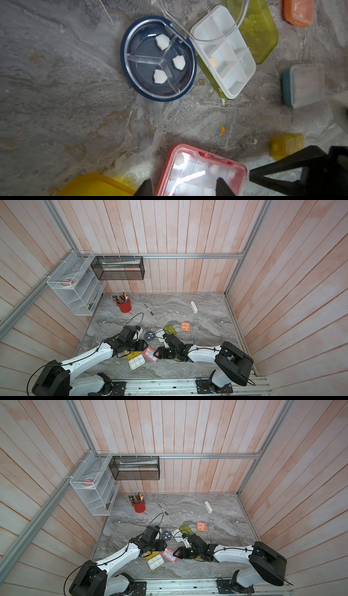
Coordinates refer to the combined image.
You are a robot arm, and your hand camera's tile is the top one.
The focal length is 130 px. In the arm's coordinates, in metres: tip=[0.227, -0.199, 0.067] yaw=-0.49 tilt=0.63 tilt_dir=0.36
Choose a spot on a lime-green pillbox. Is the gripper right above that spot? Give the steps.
Lime-green pillbox: at (222, 51)
Where the gripper would land: (164, 161)
Gap right in the image ≈ 0.068 m
Gap up in the image ≈ 0.115 m
Image right, in the arm's axes = (cos(yaw), sin(yaw)) = (cos(-0.49), sin(-0.49)) = (0.882, -0.471)
Image up, in the arm's axes = (-sin(yaw), cos(yaw)) = (0.471, 0.882)
Move = gap right · image right + gap up · image up = 0.068 · (0.882, -0.471) + 0.115 · (0.471, 0.882) = (0.114, 0.069) m
New position = tip + move = (0.227, -0.199) + (0.114, 0.069) = (0.341, -0.130) m
Distance to move = √(0.114² + 0.069²) = 0.133 m
Lined up (within 0.02 m)? 0.133 ≥ 0.02, so no
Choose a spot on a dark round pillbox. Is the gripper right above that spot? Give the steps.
Dark round pillbox: at (158, 58)
Where the gripper would land: (164, 161)
Gap right in the image ≈ -0.006 m
Gap up in the image ≈ 0.099 m
Image right, in the arm's axes = (cos(yaw), sin(yaw)) = (cos(-0.49), sin(-0.49)) = (0.882, -0.471)
Image up, in the arm's axes = (-sin(yaw), cos(yaw)) = (0.471, 0.882)
Move = gap right · image right + gap up · image up = -0.006 · (0.882, -0.471) + 0.099 · (0.471, 0.882) = (0.041, 0.090) m
New position = tip + move = (0.227, -0.199) + (0.041, 0.090) = (0.268, -0.109) m
Distance to move = √(0.041² + 0.090²) = 0.099 m
Lined up (within 0.02 m)? 0.099 ≥ 0.02, so no
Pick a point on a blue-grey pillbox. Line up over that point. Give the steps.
Blue-grey pillbox: at (303, 85)
Where the gripper would land: (164, 161)
Gap right in the image ≈ 0.237 m
Gap up in the image ≈ 0.088 m
Image right, in the arm's axes = (cos(yaw), sin(yaw)) = (cos(-0.49), sin(-0.49)) = (0.882, -0.471)
Image up, in the arm's axes = (-sin(yaw), cos(yaw)) = (0.471, 0.882)
Move = gap right · image right + gap up · image up = 0.237 · (0.882, -0.471) + 0.088 · (0.471, 0.882) = (0.250, -0.034) m
New position = tip + move = (0.227, -0.199) + (0.250, -0.034) = (0.477, -0.233) m
Distance to move = √(0.250² + (-0.034)²) = 0.252 m
Already lined up (within 0.02 m)? 0.252 ≥ 0.02, so no
